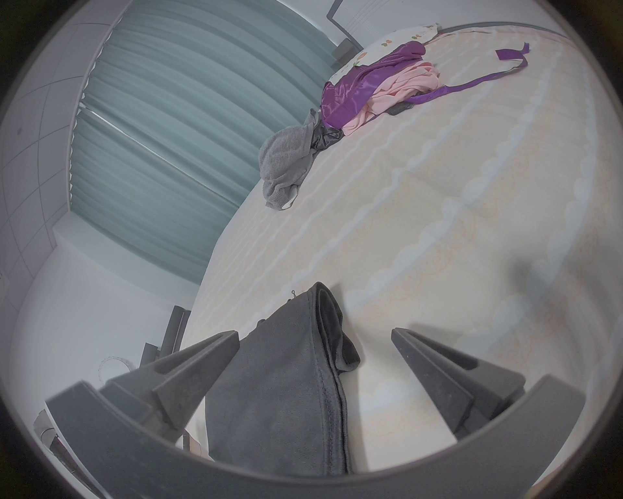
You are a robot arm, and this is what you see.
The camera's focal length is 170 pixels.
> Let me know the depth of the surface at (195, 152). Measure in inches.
About 47.2 in from the camera.
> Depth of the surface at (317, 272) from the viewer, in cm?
It's 19.5 cm away.
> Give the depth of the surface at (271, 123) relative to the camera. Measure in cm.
Estimated at 118.2 cm.
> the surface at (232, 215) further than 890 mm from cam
Yep.
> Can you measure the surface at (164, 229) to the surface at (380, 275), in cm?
I'd say 237.1 cm.
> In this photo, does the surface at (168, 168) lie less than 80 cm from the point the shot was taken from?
Nope.
